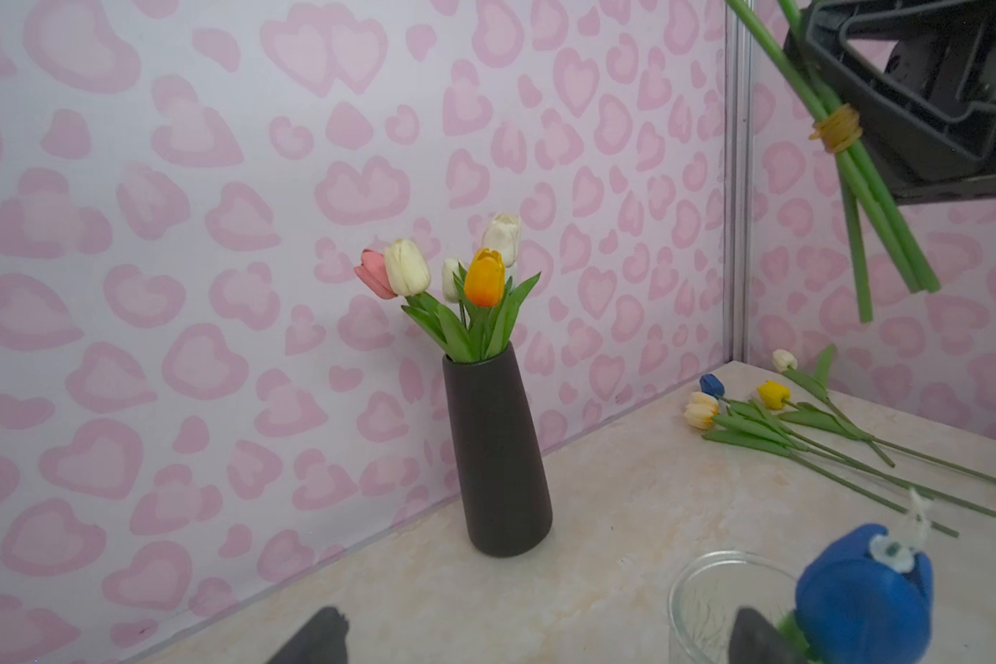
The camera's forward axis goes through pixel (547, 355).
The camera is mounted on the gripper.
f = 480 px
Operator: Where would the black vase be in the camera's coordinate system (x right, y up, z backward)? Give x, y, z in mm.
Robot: (-28, -127, -491)
